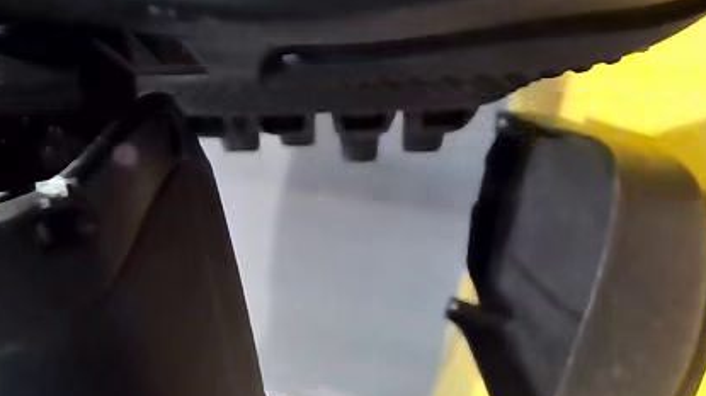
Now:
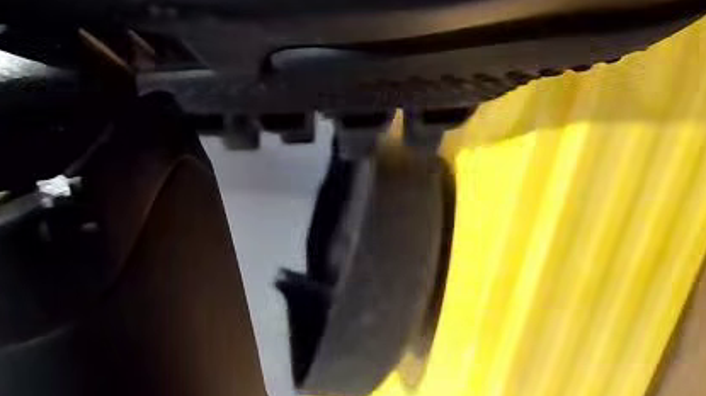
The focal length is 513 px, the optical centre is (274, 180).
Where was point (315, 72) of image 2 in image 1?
on the gripper
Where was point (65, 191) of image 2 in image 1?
on the gripper
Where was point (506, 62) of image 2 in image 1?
on the gripper
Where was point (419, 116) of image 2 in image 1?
on the gripper
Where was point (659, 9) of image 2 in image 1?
on the gripper
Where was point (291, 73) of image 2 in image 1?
on the gripper
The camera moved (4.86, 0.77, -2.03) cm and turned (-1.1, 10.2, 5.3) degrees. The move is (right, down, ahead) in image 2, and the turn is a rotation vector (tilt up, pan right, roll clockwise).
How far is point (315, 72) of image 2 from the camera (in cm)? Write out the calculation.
Match in image 1: it moves with the camera, so can't triangulate
Depth by eye ≈ 7.1 cm
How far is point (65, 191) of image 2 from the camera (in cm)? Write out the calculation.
Match in image 1: it moves with the camera, so can't triangulate
Depth by eye ≈ 5.3 cm
